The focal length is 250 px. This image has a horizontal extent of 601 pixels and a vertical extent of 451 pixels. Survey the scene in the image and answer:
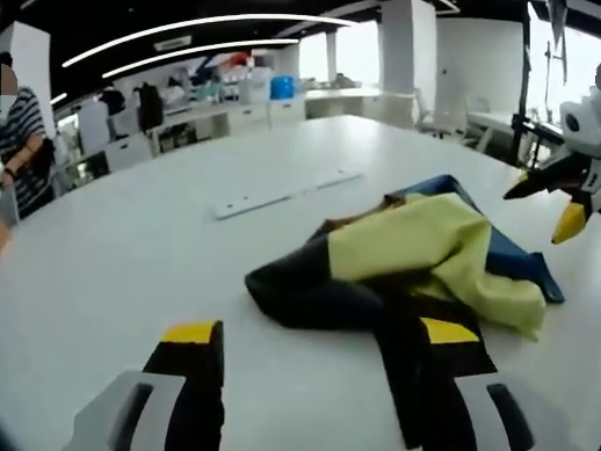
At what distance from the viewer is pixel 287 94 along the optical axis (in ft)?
7.341

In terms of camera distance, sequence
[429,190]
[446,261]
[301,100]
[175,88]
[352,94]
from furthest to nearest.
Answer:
[175,88], [352,94], [301,100], [429,190], [446,261]

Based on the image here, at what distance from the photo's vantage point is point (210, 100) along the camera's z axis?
15.490ft

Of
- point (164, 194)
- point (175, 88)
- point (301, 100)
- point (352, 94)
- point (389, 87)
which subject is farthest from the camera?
point (175, 88)

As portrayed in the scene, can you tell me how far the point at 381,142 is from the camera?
0.662m

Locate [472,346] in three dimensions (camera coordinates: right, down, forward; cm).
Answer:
(6.7, 4.8, 7.0)

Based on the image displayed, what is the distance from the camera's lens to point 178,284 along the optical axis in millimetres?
254

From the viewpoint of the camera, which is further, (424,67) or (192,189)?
(424,67)

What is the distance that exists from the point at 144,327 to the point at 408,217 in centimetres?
29.9

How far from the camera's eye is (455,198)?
9.45 inches

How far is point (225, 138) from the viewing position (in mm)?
846

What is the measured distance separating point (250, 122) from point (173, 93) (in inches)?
155.70

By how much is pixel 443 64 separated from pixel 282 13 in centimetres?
336.5

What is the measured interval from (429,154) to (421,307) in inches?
19.66

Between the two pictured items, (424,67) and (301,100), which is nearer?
(301,100)

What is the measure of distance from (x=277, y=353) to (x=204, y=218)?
0.842ft

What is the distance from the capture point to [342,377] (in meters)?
0.161

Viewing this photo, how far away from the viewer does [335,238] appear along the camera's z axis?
0.760 feet

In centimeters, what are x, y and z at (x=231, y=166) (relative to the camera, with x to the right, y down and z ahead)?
(-16.7, -14.1, 56.4)

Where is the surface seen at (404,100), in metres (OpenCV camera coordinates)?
(1.391, -1.709, 2.821)

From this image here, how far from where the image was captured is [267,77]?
2038mm

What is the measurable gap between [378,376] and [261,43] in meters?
6.709

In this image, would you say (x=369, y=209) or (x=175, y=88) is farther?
(x=175, y=88)
